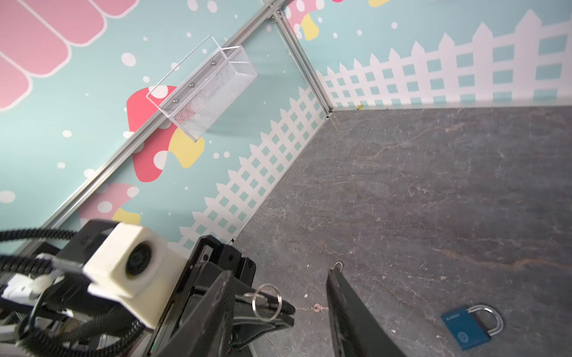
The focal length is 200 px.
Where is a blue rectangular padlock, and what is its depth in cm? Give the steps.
Location: (461, 324)
Opposite edges: (452, 333), (499, 314)
Span in pixels = √((499 − 452)² + (333 − 314)²) = 51 px
Actual span ≈ 6.4 cm
Distance from the camera = focal length × actual span / span in pixels = 200 × 6.4 / 51 = 25.1 cm
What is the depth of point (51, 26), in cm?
45.2
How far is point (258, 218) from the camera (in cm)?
70.3
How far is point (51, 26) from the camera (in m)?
0.452
